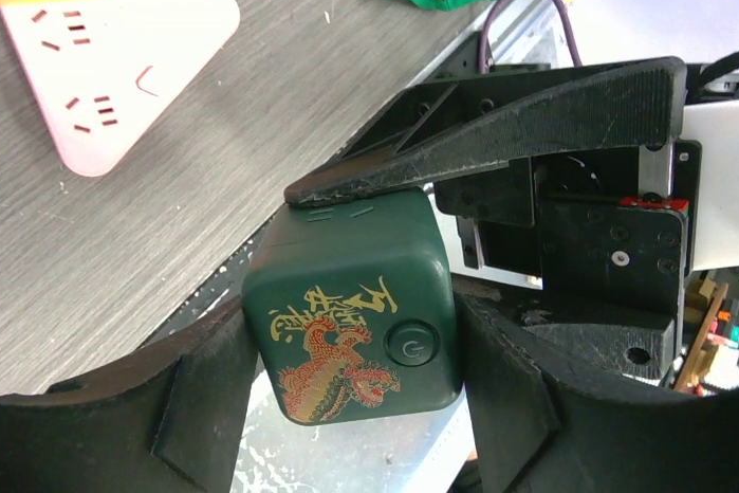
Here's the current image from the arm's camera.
So how far away from us is the pink power strip in this picture in mm? No need to be exact.
239
Tell me how wide the dark green cube plug is. (in mm) No need to be exact.
55
